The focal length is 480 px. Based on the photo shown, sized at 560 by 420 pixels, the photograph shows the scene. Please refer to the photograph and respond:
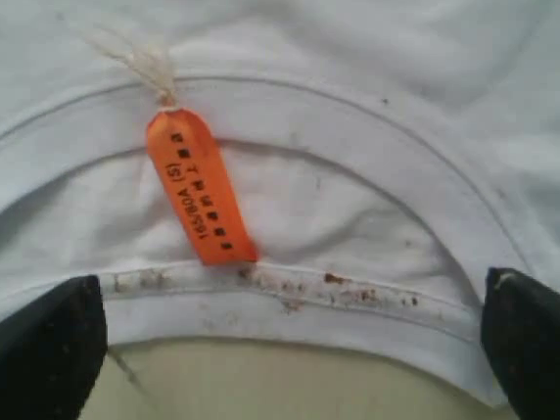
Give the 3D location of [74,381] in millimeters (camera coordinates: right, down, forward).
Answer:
(-44, 37, 109)

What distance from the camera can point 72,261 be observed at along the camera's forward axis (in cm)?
15.9

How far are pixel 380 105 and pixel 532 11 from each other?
46 mm

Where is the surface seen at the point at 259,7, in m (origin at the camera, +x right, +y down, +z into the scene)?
(-0.006, -0.056, 0.130)

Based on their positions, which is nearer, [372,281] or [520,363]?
[520,363]

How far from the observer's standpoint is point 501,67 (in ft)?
0.427

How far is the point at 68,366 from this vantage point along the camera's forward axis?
105mm

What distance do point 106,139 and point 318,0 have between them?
7.4 centimetres

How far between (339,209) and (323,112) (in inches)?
1.16

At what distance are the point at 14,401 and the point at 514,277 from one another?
10.2 cm

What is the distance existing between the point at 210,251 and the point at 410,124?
6.9 centimetres

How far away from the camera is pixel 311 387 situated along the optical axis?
165 mm

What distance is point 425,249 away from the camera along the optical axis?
147 mm

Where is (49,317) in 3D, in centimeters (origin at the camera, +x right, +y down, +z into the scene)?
(-4.5, 2.1, 9.8)

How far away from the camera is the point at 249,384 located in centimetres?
16.6

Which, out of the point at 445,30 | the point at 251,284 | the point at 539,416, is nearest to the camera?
the point at 539,416

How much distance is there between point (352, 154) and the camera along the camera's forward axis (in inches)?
5.50

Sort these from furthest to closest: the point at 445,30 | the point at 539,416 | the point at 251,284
the point at 251,284
the point at 445,30
the point at 539,416

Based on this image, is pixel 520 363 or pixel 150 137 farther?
pixel 150 137

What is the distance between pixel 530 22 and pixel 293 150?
0.073 m

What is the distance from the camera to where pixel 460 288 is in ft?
0.489

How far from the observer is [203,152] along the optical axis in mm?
137

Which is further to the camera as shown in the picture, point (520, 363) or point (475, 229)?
point (475, 229)
